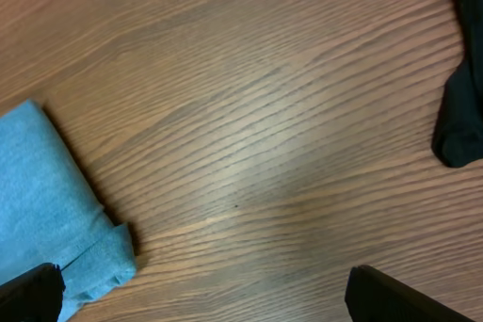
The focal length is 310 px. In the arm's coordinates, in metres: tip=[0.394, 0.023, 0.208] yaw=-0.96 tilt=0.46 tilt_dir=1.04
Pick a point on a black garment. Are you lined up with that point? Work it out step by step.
Black garment: pixel (471, 112)
Spot straight below the gripper: (248, 200)
Offset right in the picture ≈ 0.183 m
Offset up in the picture ≈ 0.080 m
Picture right, in the arm's axes = (cos(yaw), sin(yaw)) = (cos(-0.96), sin(-0.96)) = (0.574, -0.819)
Picture up, in the arm's axes = (-sin(yaw), cos(yaw)) = (0.819, 0.574)
Move = offset right · picture right + offset up · picture up = 0.183 · (0.574, -0.819) + 0.080 · (0.819, 0.574) = (0.171, -0.104) m
New position = tip + move = (0.394, 0.023) + (0.171, -0.104) = (0.565, -0.081) m
Distance to move = √(0.171² + (-0.104)²) = 0.200 m
Lined up (within 0.02 m)? 0.200 ≥ 0.02, so no
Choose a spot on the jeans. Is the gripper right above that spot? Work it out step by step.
Jeans: pixel (9, 217)
Spot straight below the gripper: (248, 200)
Offset right in the picture ≈ -0.244 m
Offset up in the picture ≈ -0.021 m
Picture right, in the arm's axes = (cos(yaw), sin(yaw)) = (cos(-0.96), sin(-0.96)) = (0.574, -0.819)
Picture up, in the arm's axes = (-sin(yaw), cos(yaw)) = (0.819, 0.574)
Move = offset right · picture right + offset up · picture up = -0.244 · (0.574, -0.819) + (-0.021) · (0.819, 0.574) = (-0.157, 0.188) m
New position = tip + move = (0.394, 0.023) + (-0.157, 0.188) = (0.237, 0.211) m
Distance to move = √((-0.157)² + 0.188²) = 0.245 m
Lined up (within 0.02 m)? 0.245 ≥ 0.02, so no
